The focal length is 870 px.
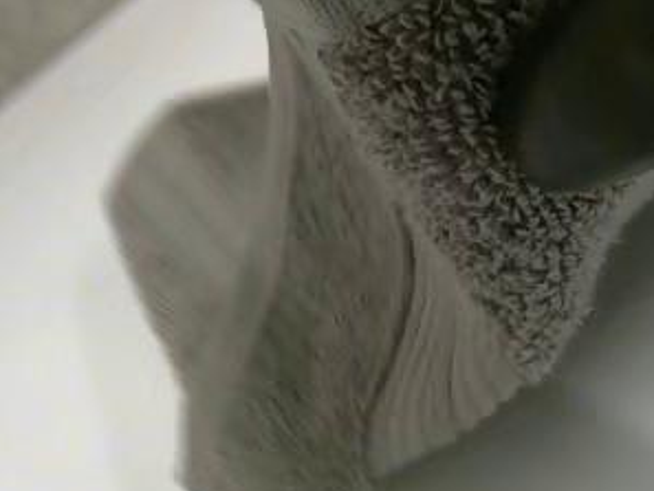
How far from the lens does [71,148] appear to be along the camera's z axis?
62.8 cm

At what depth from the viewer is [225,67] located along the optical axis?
1.881 ft

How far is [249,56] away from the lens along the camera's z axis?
1.844ft

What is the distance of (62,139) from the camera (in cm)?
64.3

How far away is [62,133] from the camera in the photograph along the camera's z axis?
0.651m

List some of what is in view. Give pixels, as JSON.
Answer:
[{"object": "cloth", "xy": [456, 117]}]

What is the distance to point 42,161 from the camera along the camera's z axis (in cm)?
63.9
